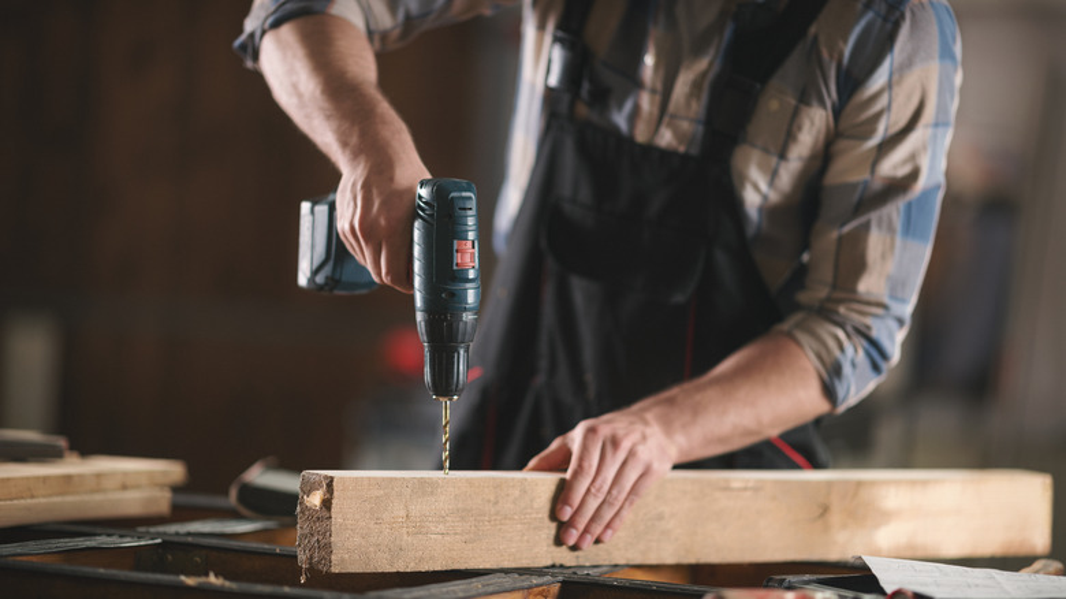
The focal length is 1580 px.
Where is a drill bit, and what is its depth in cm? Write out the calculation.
Pixel: (446, 431)
Edge pixels: (446, 397), (446, 473)
Apparent span = 473 − 397 = 76 px
Real span ≈ 7.1 cm
Depth = focal length × real span ÷ apparent span = 1580 × 7.1 ÷ 76 = 147.6 cm
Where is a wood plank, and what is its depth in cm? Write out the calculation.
Pixel: (668, 520)
Edge pixels: (297, 531), (1046, 509)
Apparent span = √((1046 − 297)² + (531 − 509)²) = 749 px
Real span ≈ 72.4 cm
Depth = focal length × real span ÷ apparent span = 1580 × 72.4 ÷ 749 = 152.7 cm
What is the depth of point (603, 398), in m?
1.731
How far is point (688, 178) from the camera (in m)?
1.692
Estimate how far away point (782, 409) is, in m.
1.567
